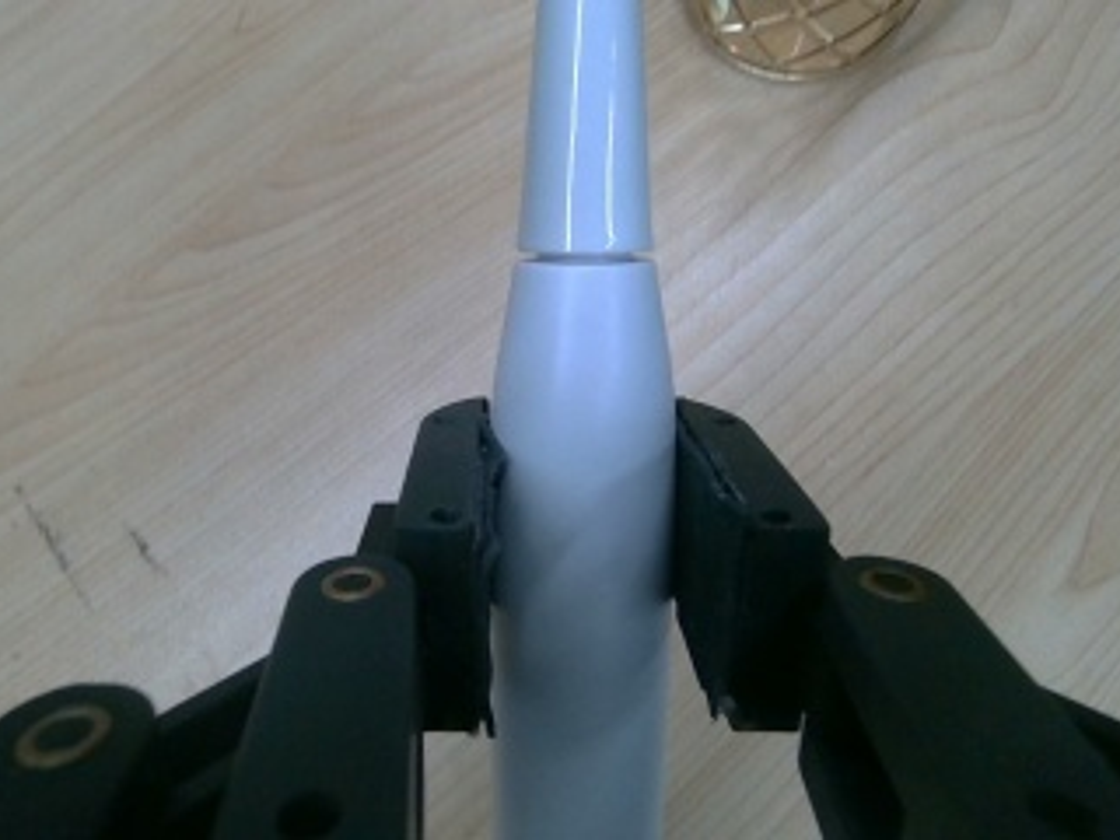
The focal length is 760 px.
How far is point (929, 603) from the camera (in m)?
0.068
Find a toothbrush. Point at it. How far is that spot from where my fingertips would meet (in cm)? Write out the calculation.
Where the fingertips would meet: pixel (565, 470), depth ≈ 11.4 cm
Toothbrush: pixel (586, 393), depth ≈ 8.8 cm
Forward = object depth - fingertip depth = 8.8 - 11.4 = -2.6 cm
Right of the fingertips ≈ 0.0 cm
Down from the fingertips ≈ -1.1 cm
Straight-line distance = √(forward² + right² + down²) = √((-2.6)² + 0.0² + (-1.1)²) = 2.8 cm
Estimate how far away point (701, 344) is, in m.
0.214
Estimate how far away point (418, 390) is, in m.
0.216
